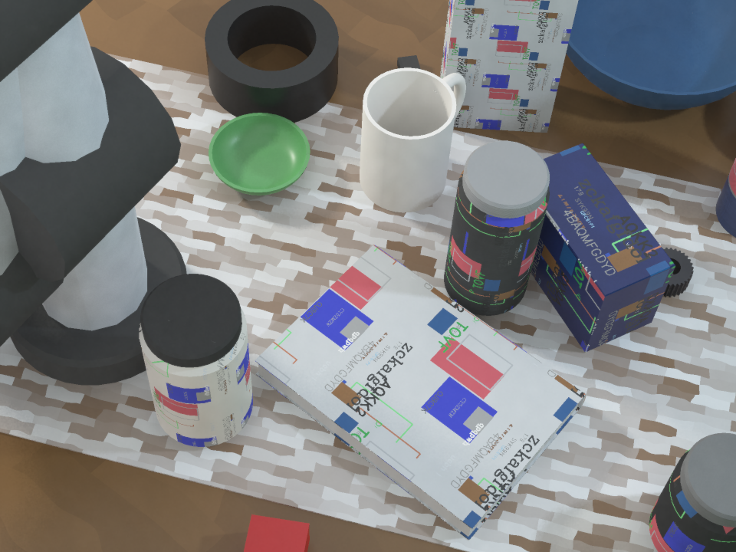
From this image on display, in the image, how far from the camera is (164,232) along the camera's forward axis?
3.340 feet

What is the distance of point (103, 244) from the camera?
88.4 centimetres

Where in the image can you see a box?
(596, 254)

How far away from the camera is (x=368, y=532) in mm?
923

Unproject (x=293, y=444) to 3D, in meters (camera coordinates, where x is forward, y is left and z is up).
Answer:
(0.957, 0.055, -0.124)

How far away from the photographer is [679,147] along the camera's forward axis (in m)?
1.125

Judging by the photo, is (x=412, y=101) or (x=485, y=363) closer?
(x=485, y=363)

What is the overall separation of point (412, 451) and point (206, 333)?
0.182 metres

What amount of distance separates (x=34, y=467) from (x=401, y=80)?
411mm

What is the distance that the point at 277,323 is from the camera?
1012 millimetres

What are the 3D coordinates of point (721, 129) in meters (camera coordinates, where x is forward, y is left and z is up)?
(1.138, -0.310, 0.129)

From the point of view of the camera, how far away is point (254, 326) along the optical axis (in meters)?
1.011

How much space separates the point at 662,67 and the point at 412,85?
26.3cm

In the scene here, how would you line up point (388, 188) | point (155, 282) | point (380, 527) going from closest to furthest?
point (380, 527)
point (155, 282)
point (388, 188)

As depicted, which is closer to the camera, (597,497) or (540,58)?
(597,497)

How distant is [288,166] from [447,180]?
13.4cm

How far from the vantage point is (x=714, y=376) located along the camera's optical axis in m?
1.001

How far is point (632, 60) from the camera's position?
1.173 meters
